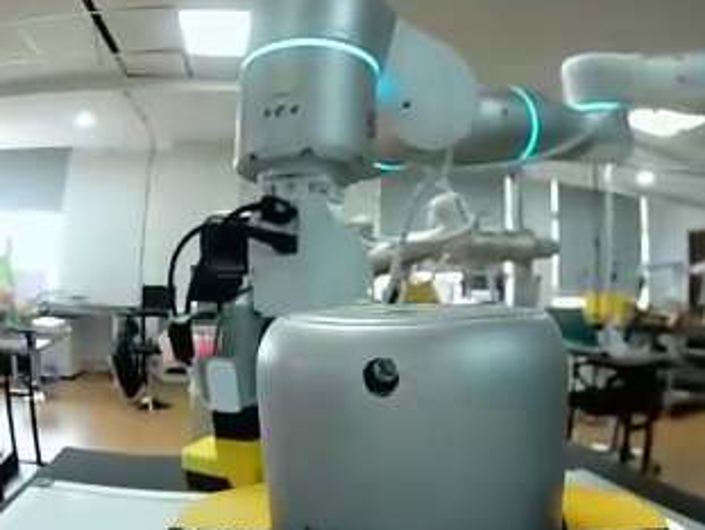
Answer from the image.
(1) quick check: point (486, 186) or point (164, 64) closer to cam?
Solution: point (164, 64)
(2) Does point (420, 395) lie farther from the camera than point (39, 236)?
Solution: no
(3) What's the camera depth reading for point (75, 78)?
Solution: 332 cm
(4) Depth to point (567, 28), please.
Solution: 252 cm
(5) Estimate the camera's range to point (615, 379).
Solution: 215 cm
